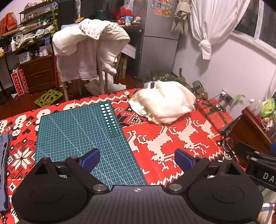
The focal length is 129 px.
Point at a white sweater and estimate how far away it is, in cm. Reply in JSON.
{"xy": [165, 103], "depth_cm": 40.8}
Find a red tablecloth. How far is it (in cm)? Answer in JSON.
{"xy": [172, 138], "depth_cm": 40.0}
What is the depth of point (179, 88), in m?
0.419
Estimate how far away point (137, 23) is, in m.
1.213
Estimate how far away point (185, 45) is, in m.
1.420
